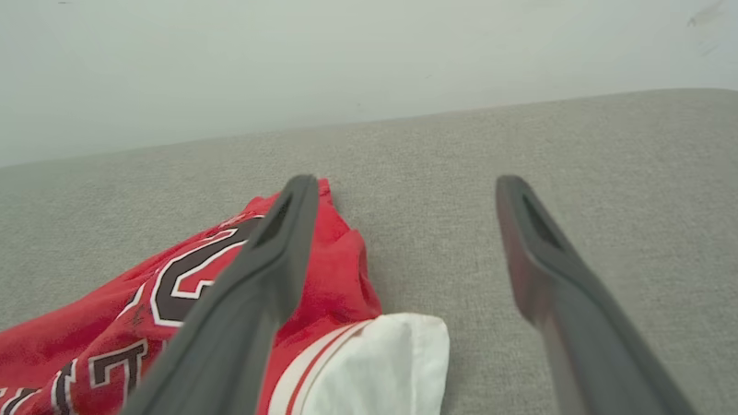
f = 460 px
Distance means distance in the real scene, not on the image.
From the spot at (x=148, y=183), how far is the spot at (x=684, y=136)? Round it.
~52 centimeters.

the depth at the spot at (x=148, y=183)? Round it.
~47 centimeters.

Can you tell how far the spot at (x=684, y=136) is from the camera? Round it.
~37 centimeters.

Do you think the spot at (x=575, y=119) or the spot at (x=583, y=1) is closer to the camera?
The spot at (x=575, y=119).

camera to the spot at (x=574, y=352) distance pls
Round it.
~7 centimeters.

